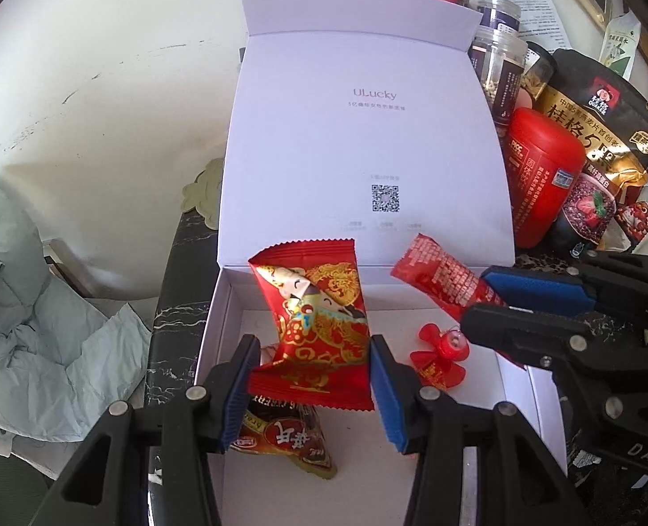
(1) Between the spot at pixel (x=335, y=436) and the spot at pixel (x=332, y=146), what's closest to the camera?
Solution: The spot at pixel (x=335, y=436)
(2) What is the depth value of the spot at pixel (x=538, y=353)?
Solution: 67 millimetres
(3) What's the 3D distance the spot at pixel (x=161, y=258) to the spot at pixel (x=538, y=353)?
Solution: 631 millimetres
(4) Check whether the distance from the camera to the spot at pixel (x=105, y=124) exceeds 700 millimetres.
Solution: No
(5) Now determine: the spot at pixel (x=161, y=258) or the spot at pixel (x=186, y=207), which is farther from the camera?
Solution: The spot at pixel (x=161, y=258)
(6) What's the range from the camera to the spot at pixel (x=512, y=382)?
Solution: 162 millimetres
